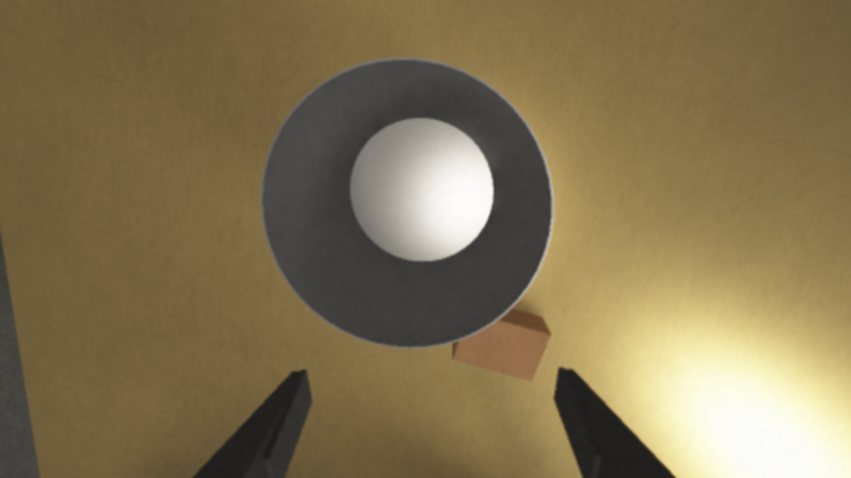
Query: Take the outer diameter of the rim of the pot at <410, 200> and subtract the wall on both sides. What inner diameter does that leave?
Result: 193mm.
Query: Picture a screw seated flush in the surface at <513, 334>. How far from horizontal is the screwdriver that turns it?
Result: 89°.
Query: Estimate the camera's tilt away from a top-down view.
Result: 15°.
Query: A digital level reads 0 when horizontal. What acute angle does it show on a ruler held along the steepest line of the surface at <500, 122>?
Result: 79°.
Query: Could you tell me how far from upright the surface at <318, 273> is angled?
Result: 10°.
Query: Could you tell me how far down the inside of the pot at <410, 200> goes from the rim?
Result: 125mm.
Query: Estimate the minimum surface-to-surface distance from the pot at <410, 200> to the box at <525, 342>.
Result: 34mm.
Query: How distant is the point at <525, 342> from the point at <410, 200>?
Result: 177mm.
